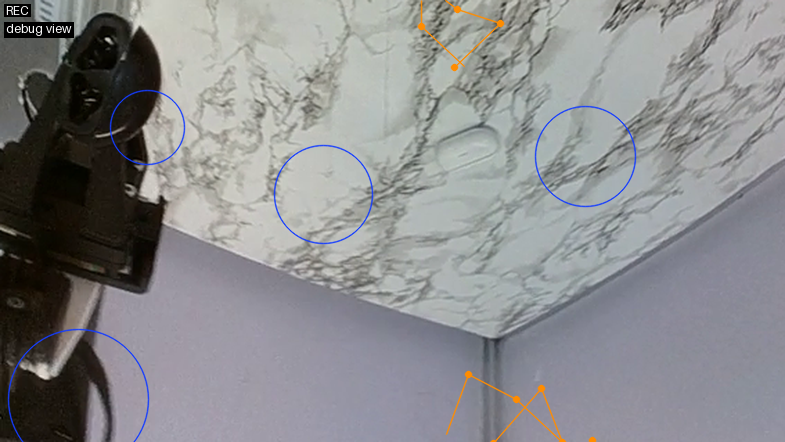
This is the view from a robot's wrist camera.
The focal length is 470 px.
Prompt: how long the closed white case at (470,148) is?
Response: 0.068 m.

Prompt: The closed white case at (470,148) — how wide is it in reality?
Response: 0.034 m.

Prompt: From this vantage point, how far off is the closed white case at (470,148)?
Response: 0.460 m.

